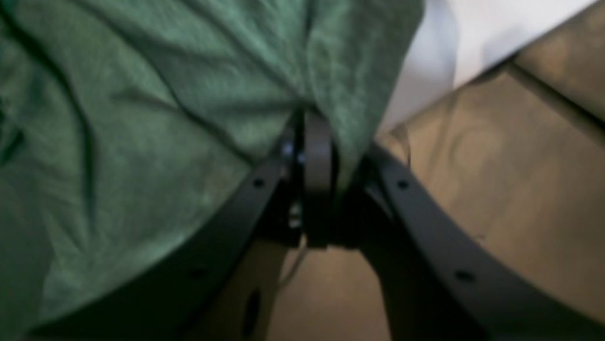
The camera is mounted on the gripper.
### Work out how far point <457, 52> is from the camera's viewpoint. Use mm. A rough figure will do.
157

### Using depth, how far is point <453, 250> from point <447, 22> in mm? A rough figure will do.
135

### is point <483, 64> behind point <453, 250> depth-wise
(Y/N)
Y

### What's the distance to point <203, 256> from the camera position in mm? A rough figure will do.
63

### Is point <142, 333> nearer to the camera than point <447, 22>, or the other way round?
point <142, 333>

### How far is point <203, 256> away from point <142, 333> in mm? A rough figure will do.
17

